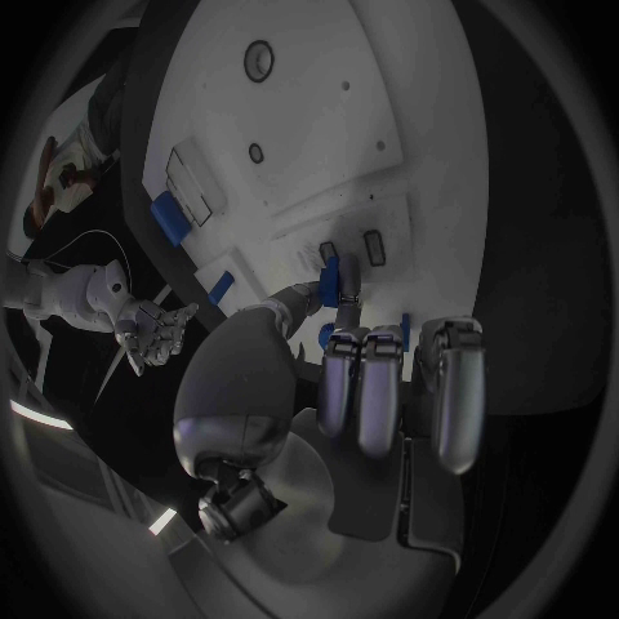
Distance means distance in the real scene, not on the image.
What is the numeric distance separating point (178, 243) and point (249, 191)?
139mm

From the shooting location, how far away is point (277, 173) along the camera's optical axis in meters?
0.107

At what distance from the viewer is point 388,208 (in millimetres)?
93

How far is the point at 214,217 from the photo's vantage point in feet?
0.573

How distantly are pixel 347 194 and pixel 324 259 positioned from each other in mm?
48

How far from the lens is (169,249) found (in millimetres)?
311

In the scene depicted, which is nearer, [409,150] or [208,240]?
[409,150]

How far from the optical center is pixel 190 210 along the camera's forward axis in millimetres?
160

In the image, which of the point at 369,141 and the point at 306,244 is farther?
the point at 306,244

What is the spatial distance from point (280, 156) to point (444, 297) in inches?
5.82

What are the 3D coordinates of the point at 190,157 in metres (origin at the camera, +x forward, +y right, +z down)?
(0.116, -0.112, -0.112)

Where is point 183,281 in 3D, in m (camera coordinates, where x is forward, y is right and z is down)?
(0.398, -0.345, -0.061)

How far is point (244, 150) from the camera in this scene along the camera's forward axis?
0.103 meters

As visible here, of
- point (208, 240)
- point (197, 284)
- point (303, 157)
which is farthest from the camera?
point (197, 284)

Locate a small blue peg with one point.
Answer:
[330, 279]

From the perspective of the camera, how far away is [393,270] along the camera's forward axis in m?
0.118

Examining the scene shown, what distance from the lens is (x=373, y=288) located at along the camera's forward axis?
148 millimetres

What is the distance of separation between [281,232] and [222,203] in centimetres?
6.8
